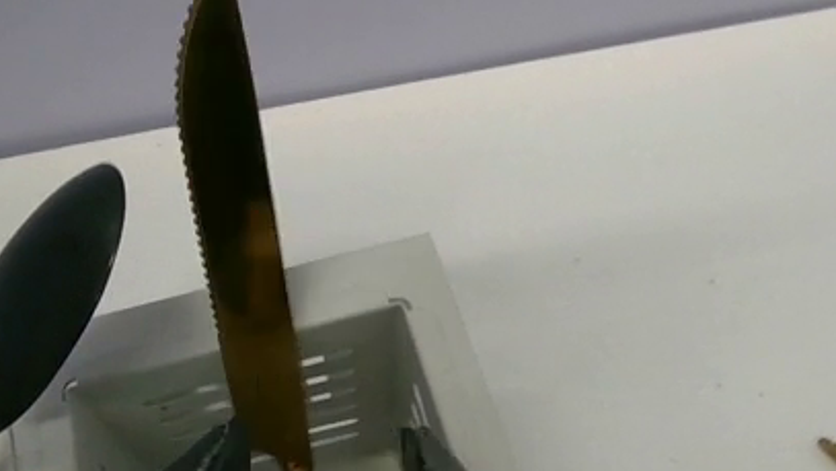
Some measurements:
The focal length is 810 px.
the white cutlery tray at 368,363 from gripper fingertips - 4.6 centimeters.
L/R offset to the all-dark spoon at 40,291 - 4.5 centimeters left.
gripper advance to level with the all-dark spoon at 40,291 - 0.7 centimeters.
